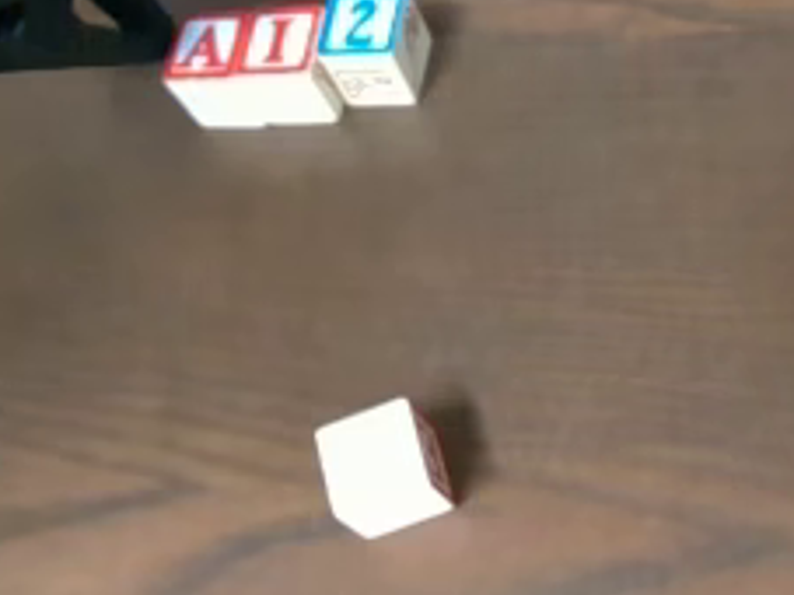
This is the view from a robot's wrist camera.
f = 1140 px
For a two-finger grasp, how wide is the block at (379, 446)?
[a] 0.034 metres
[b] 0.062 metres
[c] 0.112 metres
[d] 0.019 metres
a
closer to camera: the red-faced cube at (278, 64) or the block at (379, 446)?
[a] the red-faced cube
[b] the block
b
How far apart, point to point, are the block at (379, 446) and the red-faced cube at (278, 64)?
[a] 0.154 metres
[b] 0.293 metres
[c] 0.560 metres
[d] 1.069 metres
a
